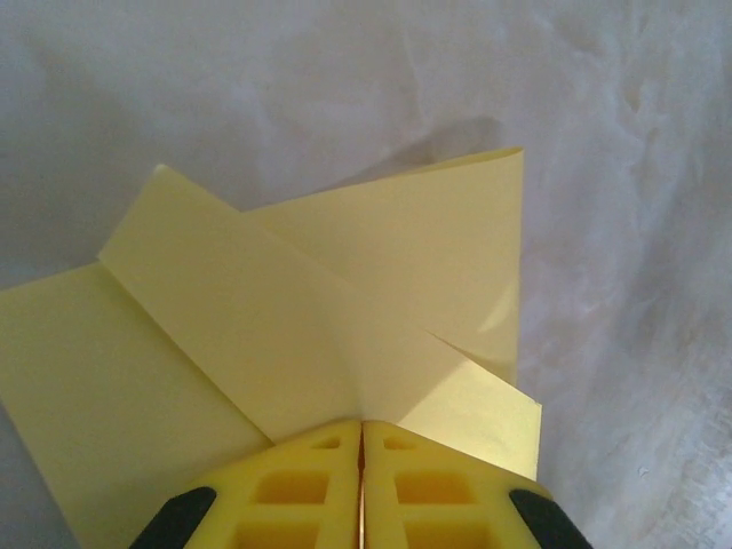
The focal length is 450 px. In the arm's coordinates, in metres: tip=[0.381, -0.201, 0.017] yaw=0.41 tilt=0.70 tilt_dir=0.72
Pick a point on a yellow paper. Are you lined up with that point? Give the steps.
Yellow paper: pixel (118, 420)
Spot straight below the gripper: (357, 438)
Offset right in the picture ≈ -0.044 m
Offset up in the picture ≈ 0.020 m
Picture right, in the arm's axes = (cos(yaw), sin(yaw)) = (cos(0.41), sin(0.41)) = (0.917, 0.399)
Picture up, in the arm's axes = (-sin(yaw), cos(yaw)) = (-0.399, 0.917)
Move = offset right × picture right + offset up × picture up = -0.044 × (0.917, 0.399) + 0.020 × (-0.399, 0.917) = (-0.048, 0.001) m
Goal = tip + move = (0.381, -0.201) + (-0.048, 0.001) = (0.333, -0.200) m
Length of the move = √((-0.048)² + 0.001²) = 0.048 m
Lined up (within 0.02 m)? 0.048 ≥ 0.02, so no
